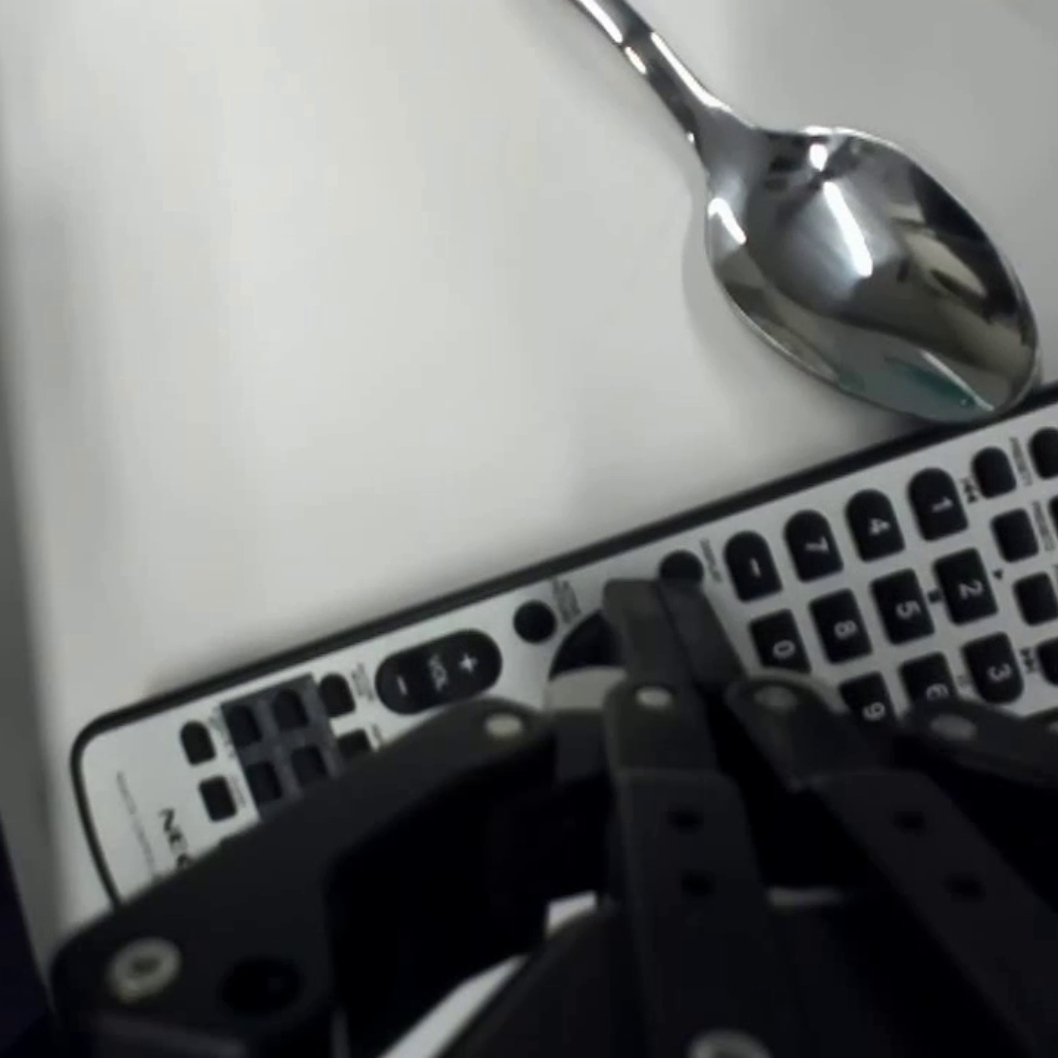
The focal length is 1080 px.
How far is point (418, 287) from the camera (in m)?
0.199
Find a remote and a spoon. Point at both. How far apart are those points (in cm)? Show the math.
Remote: pixel (826, 565), depth ≈ 17.3 cm
Spoon: pixel (870, 272), depth ≈ 16.3 cm
Offset across the image ≈ 4.5 cm
Depth offset = 17.3 - 16.3 = 1.0 cm
Straight-line distance = sqrt(offset across the image^2 + depth offset^2) = sqrt(4.5^2 + 1.0^2) = 4.6 cm
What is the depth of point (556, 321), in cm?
19.5
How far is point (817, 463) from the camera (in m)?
0.191
